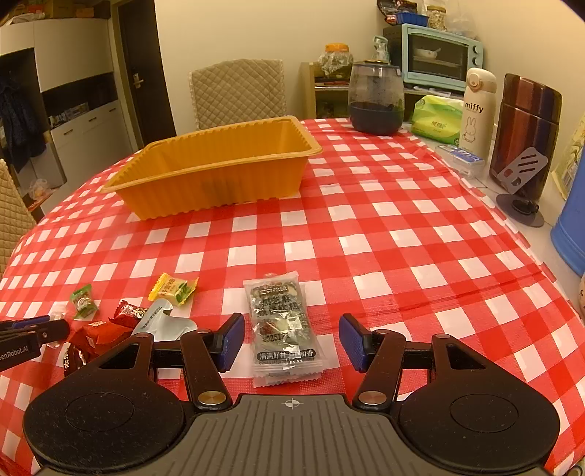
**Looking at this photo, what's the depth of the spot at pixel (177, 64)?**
111.8 centimetres

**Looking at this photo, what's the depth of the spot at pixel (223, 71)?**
100.8 centimetres

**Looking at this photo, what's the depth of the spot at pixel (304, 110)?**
131.3 centimetres

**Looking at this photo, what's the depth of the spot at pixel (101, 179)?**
50.4 centimetres

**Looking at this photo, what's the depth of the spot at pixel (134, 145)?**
272.1 centimetres

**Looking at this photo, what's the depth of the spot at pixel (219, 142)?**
43.9 centimetres

